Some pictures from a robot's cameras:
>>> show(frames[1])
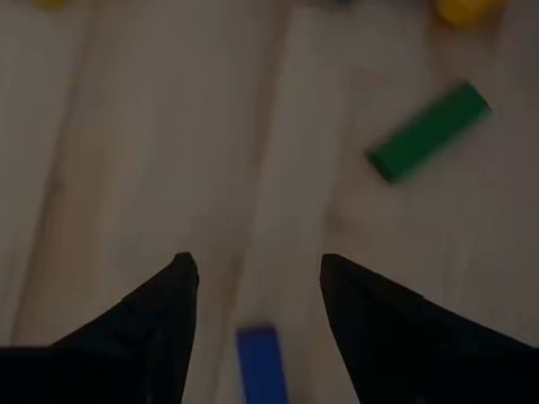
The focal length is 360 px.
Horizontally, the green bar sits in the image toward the right.
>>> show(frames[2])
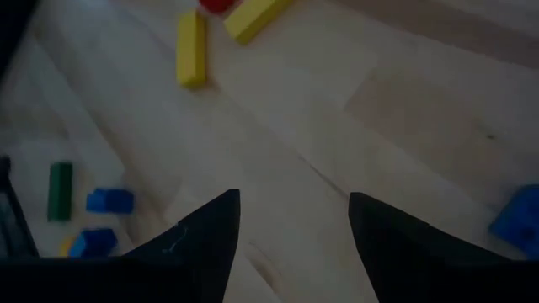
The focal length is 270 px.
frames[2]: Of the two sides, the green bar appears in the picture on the left.
